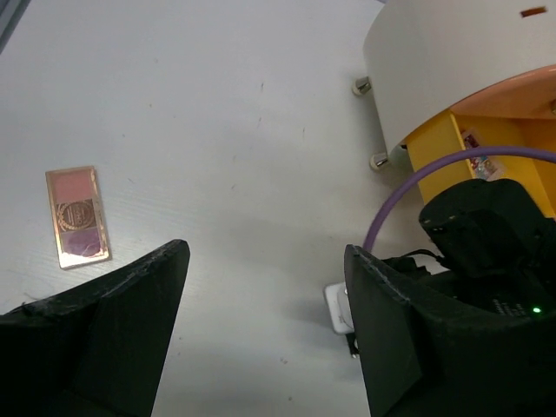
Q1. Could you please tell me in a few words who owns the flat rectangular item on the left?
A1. The photo can't tell me that.

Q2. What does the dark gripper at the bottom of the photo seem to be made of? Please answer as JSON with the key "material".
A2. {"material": "plastic"}

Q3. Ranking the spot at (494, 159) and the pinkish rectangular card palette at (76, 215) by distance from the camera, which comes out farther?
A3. The spot at (494, 159).

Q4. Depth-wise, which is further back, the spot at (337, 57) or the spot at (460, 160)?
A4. The spot at (337, 57).

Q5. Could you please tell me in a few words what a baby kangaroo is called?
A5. It's called a joey.

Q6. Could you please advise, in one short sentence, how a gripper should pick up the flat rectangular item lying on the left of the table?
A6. Grip it gently by its two long side edges and lift it level.

